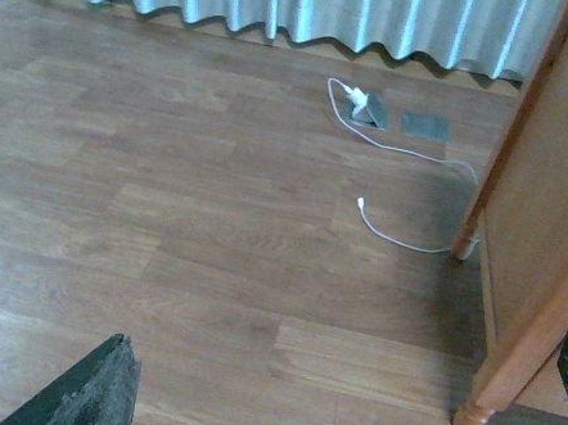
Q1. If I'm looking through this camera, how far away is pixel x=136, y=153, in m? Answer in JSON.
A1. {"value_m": 1.114}

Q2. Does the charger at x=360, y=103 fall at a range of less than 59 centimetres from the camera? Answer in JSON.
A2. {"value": false}

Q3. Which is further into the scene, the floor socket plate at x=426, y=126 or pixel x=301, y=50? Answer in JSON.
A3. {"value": "pixel x=301, y=50"}

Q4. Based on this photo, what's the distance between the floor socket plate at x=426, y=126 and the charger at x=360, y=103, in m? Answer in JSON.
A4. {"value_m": 0.187}

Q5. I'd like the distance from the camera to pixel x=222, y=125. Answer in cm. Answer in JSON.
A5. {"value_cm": 124.3}

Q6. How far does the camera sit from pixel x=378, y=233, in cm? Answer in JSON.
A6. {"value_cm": 100.9}

